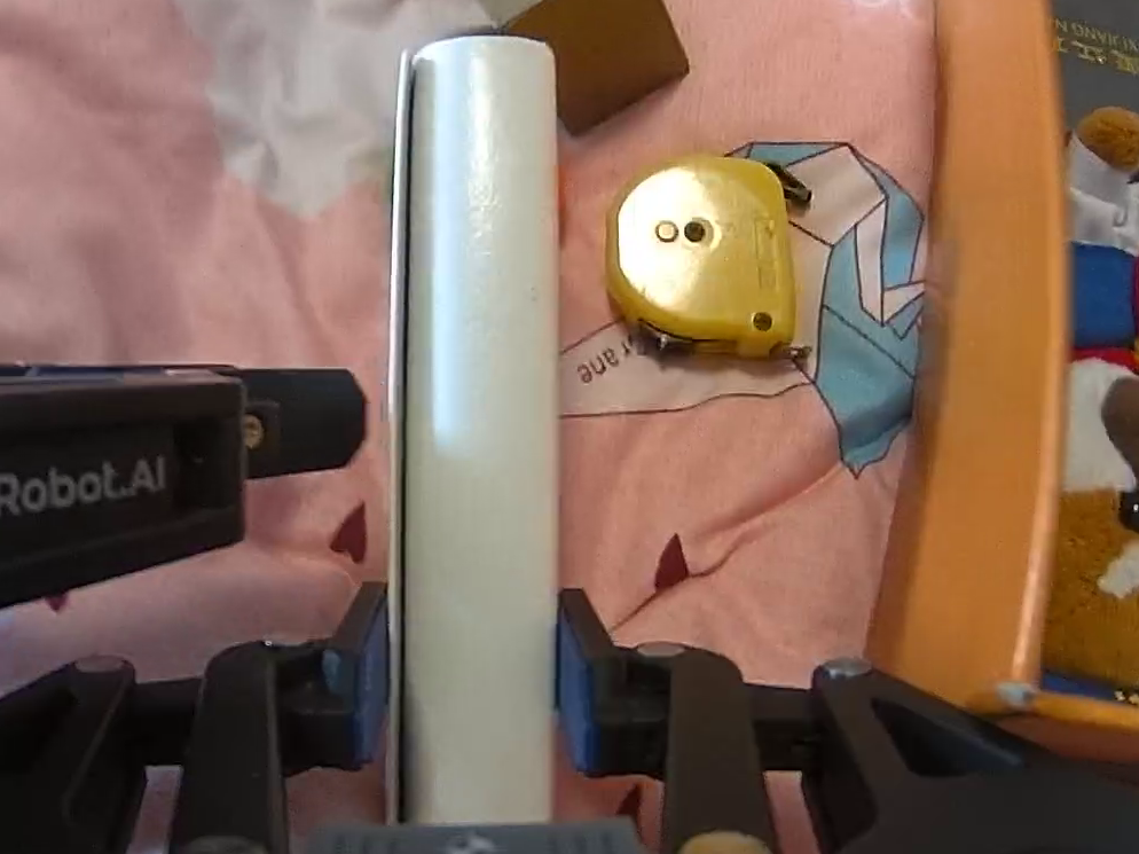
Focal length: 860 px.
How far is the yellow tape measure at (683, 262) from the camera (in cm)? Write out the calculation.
Actual size ≈ 4.9 cm
Endpoints: (605, 269), (792, 253)
Size in pixels = √((792 − 605)² + (269 − 253)²) = 188 px
Distance = focal length × actual size / size in pixels = 860 × 4.9 / 188 = 22.4 cm
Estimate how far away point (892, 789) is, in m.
0.062
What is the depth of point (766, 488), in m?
0.204
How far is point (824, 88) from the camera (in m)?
0.228
